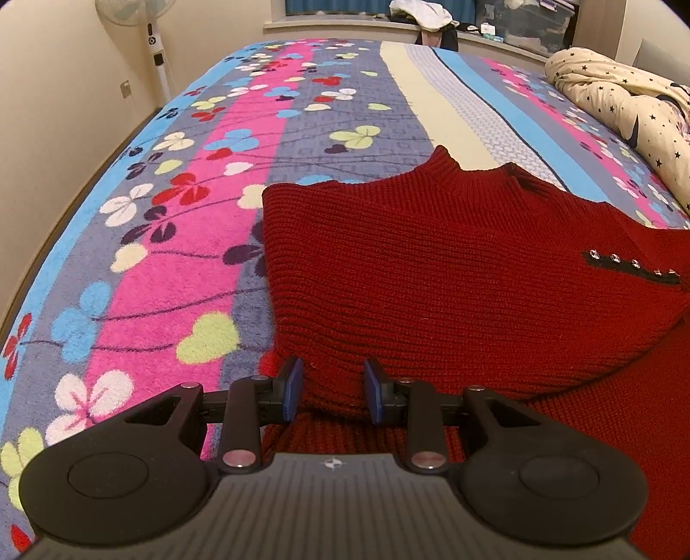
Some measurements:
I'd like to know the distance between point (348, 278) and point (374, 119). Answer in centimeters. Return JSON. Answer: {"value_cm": 34.7}
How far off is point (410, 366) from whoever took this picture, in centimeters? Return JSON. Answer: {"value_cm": 16.2}
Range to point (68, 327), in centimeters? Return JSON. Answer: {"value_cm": 19.9}
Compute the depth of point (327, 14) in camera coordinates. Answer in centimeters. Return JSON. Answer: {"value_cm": 164.0}
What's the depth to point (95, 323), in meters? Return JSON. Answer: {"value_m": 0.203}
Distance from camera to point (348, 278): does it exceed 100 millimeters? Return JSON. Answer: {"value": true}
